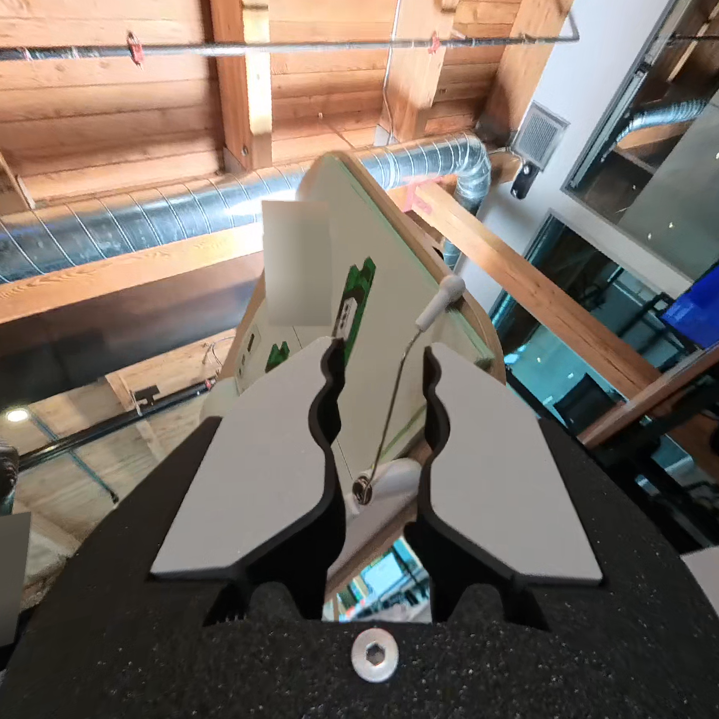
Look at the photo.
**Question:** Checking: how far is the surface at (509, 6) from the surface at (117, 282)?
**Answer:** approx. 11.4 feet

**Question:** Along the camera's optical axis, how much farther is the surface at (521, 263) than the surface at (24, 196)?
**Answer:** approx. 2.2 feet

**Question:** Work out how far the surface at (716, 171) is from the camera's viewpoint.
**Answer:** approx. 8.9 feet

**Question:** How far away from the viewer does the surface at (117, 282) sit?
**Answer:** approx. 7.5 feet

**Question:** Please report the distance between the lens and the surface at (232, 220).
**Answer:** approx. 7.0 feet

**Question:** In this image, is the surface at (313, 423) over 0.1 feet away from the camera? Answer yes or no.
**Answer:** yes

**Question:** Report the point-to-point distance between the surface at (232, 220) and the surface at (716, 171).
**Answer:** approx. 10.5 feet

